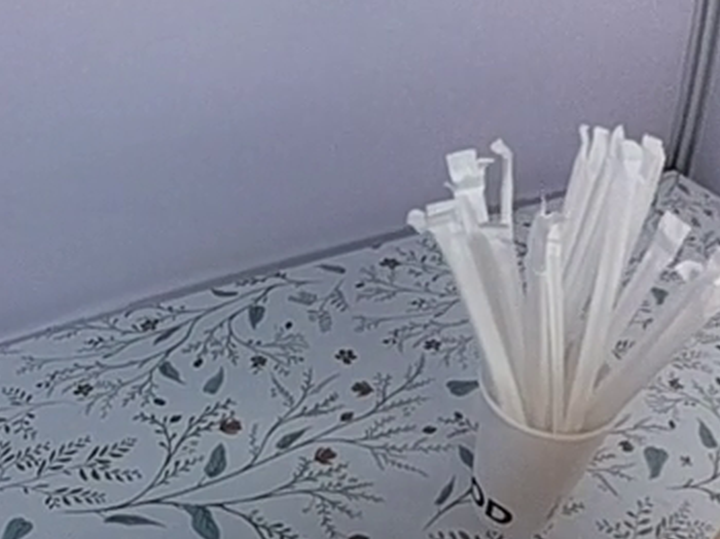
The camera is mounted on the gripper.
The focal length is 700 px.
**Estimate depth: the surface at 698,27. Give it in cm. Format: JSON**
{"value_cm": 85.1}

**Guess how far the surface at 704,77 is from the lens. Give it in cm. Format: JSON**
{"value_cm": 88.3}

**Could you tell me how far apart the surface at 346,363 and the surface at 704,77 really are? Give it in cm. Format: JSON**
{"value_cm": 68.5}

